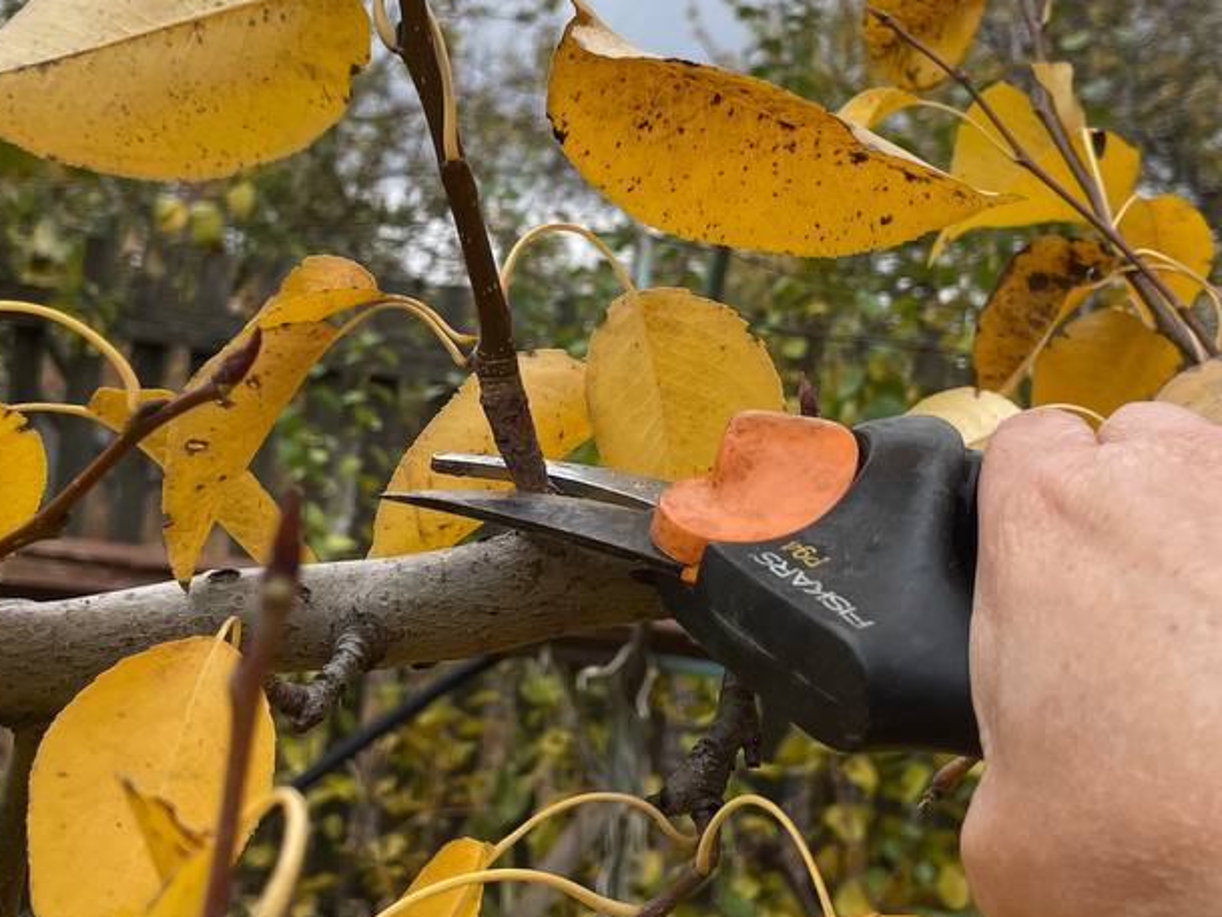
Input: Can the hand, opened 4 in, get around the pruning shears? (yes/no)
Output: Yes
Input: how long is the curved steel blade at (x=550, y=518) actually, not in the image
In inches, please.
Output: Roughly 1.9 in
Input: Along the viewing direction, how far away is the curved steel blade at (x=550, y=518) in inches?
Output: Roughly 15.1 in
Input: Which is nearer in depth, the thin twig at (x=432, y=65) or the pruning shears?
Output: The thin twig
